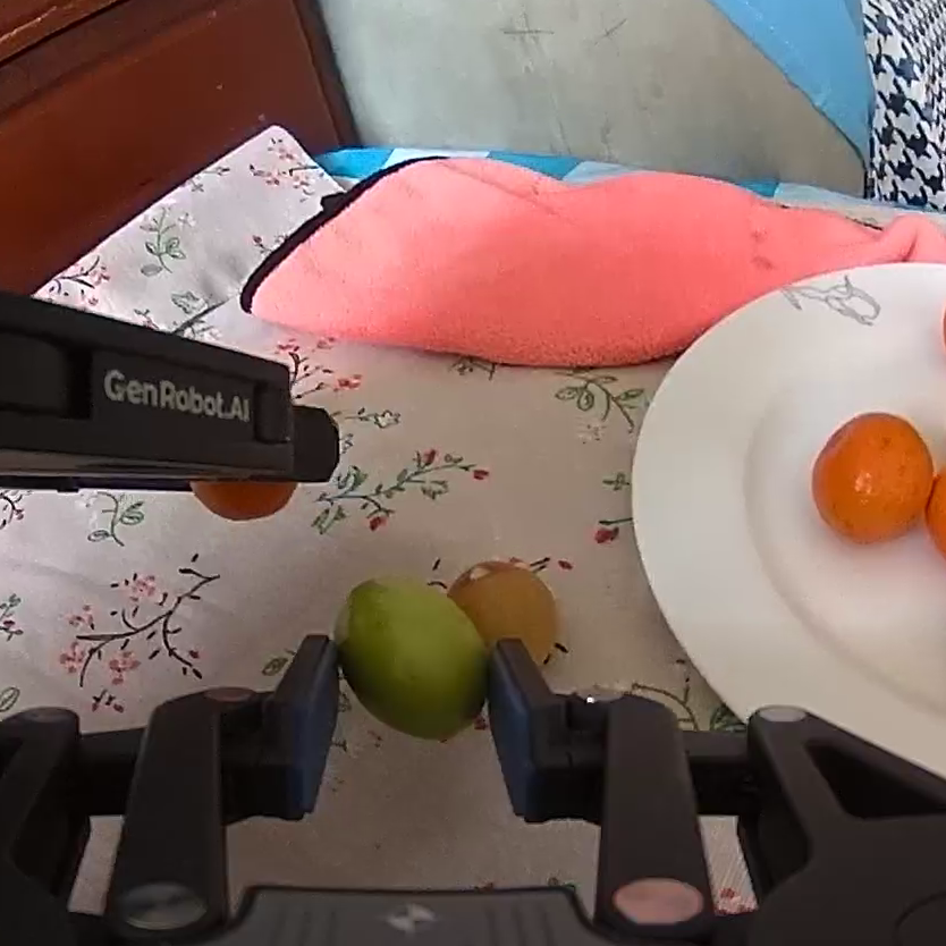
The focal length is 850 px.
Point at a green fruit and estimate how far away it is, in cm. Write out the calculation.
Pixel: (416, 660)
Edges: (410, 581), (410, 734)
Size in pixels = 734 − 581 = 153 px
True size ≈ 2.5 cm
Depth = focal length × true size ÷ size in pixels = 850 × 2.5 ÷ 153 = 13.9 cm
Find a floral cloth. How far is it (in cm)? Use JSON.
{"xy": [101, 605], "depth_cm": 26.1}
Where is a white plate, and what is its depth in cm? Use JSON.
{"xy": [782, 615], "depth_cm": 18.7}
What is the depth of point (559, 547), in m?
0.23
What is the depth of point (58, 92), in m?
0.37
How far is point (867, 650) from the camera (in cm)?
17.6
